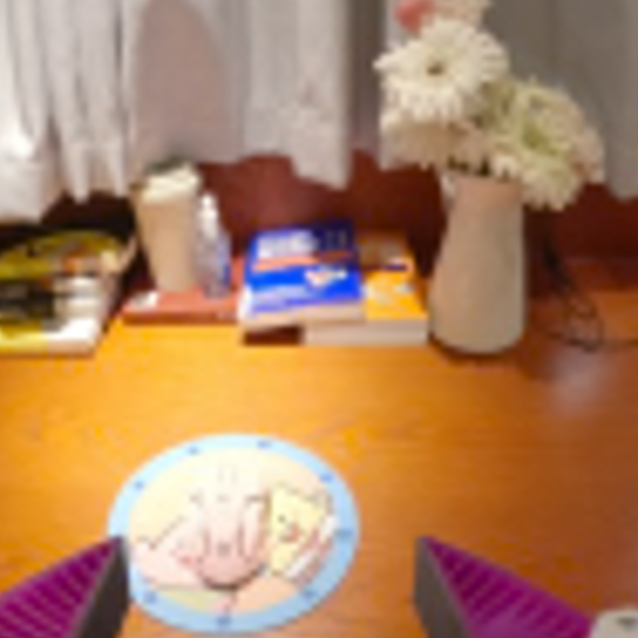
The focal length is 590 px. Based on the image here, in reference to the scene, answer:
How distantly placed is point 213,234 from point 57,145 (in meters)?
0.214

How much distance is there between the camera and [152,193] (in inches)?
26.52

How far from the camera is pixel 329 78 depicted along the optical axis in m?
0.577

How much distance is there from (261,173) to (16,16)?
0.396 m

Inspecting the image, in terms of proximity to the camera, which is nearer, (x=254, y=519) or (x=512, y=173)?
(x=254, y=519)

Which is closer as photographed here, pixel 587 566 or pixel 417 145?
pixel 587 566

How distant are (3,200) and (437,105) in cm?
45.6

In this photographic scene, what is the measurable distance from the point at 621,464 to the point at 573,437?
61 millimetres

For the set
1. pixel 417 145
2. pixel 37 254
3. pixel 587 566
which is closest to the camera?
pixel 587 566

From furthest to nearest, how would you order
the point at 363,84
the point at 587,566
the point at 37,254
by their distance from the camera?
the point at 37,254
the point at 363,84
the point at 587,566

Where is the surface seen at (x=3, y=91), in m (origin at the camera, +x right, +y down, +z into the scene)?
(-0.332, -0.246, 0.537)

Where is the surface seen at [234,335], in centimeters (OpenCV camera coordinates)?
(-10.3, 2.1, 72.2)

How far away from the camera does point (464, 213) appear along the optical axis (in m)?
0.626

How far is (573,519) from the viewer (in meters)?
0.483

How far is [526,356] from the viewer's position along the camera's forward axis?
680 mm

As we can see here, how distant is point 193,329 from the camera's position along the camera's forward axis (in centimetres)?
73.7

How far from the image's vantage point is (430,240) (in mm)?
869

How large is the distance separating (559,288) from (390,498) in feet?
1.472

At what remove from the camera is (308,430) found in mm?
589

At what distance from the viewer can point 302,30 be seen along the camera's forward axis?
0.565 meters

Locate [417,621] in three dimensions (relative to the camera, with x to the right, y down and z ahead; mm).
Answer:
(81, 231, 412)

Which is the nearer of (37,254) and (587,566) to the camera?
(587,566)

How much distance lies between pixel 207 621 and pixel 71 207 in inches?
24.75
